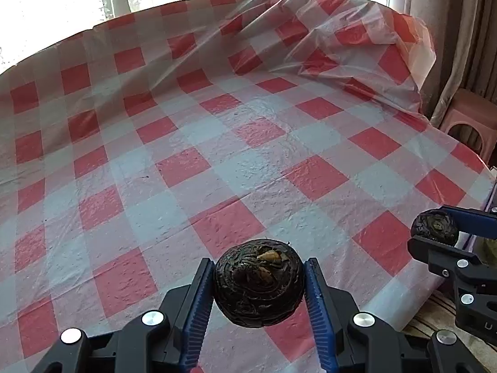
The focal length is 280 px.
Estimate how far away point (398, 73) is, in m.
0.374
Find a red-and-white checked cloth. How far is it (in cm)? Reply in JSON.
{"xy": [169, 135], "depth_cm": 38.2}
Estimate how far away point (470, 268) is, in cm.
11.7
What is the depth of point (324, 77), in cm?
46.6
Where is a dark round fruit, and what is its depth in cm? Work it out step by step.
Location: (260, 276)
Endpoints: (215, 283), (303, 283)
Size in the image = 303 - 215 = 88 px
Physical size ≈ 3.7 cm
Depth = focal length × physical size / size in the image = 280 × 3.7 / 88 = 11.8 cm
